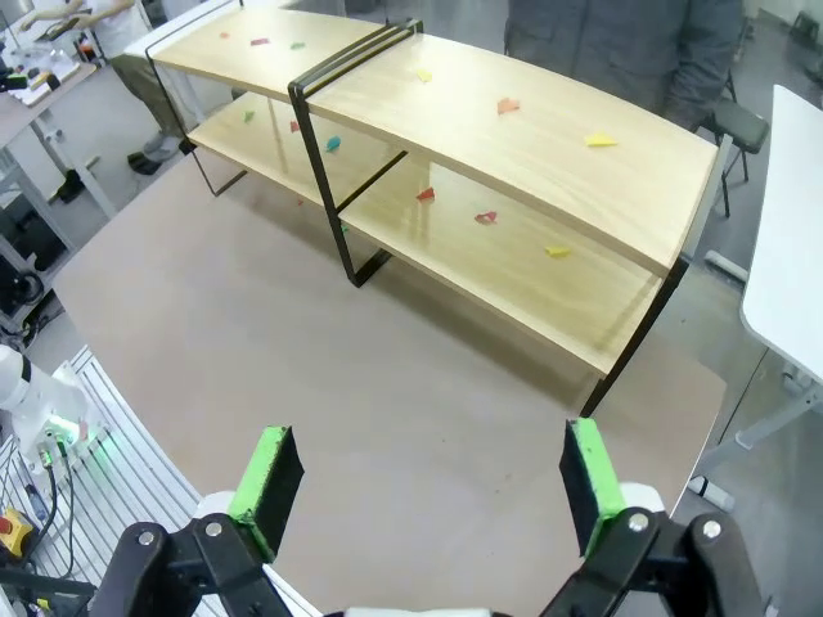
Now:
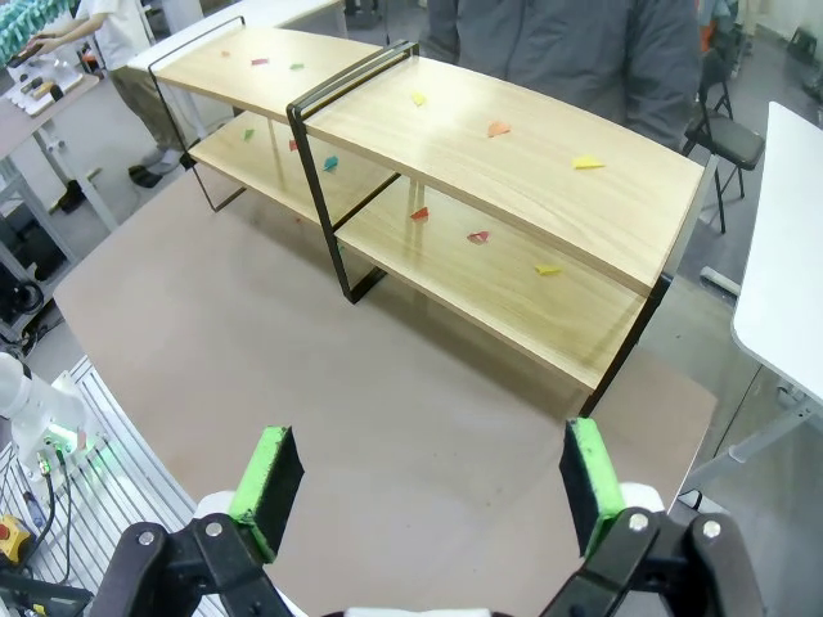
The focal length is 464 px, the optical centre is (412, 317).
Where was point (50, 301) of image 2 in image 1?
[50, 291]
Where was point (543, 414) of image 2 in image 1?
[553, 400]
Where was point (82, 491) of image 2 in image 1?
[85, 483]
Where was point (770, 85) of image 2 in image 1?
[774, 69]
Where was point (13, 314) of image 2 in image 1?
[13, 305]
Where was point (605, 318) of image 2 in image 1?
[616, 300]
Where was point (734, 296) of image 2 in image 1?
[740, 281]
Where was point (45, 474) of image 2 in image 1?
[47, 467]
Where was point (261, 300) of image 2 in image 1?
[263, 285]
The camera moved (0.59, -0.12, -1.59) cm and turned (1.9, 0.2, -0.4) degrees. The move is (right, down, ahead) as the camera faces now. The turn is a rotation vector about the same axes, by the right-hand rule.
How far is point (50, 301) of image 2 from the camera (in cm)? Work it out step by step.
Match in image 1: (50, 291)
Lens distortion: too large to triangulate
Estimated depth ~ 194.3 cm
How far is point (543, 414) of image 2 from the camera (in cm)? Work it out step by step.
Match in image 1: (553, 400)
Lens distortion: small
Corrected for the turn = (553, 400) rotated by (-1.9, -0.2, 0.4) degrees = (552, 417)
Parallax in x = 552 - 543 = 9 px, too small to triangulate
Estimated depth ~ 62.5 cm
